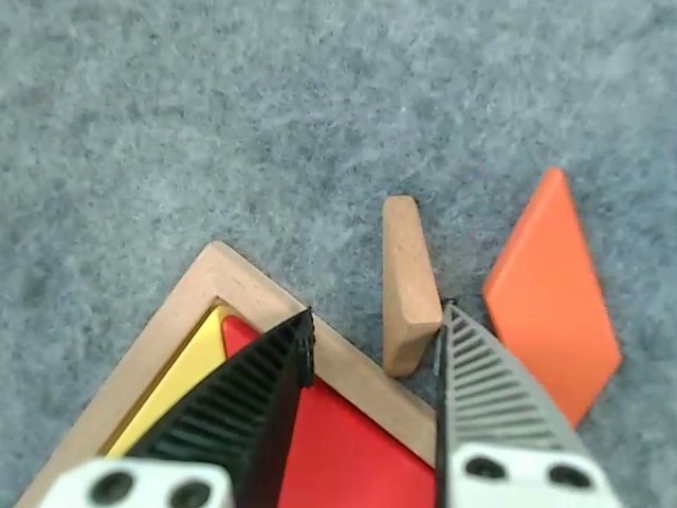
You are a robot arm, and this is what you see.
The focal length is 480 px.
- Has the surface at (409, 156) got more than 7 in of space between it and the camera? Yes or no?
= No.
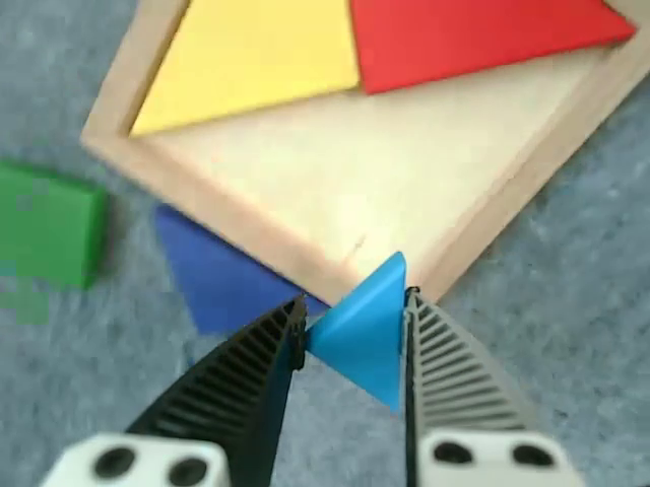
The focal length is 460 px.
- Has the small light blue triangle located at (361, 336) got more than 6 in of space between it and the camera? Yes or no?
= No.
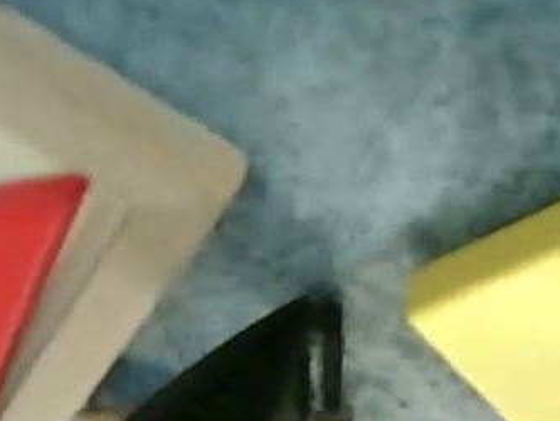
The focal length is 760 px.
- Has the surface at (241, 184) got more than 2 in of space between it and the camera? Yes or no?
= Yes.
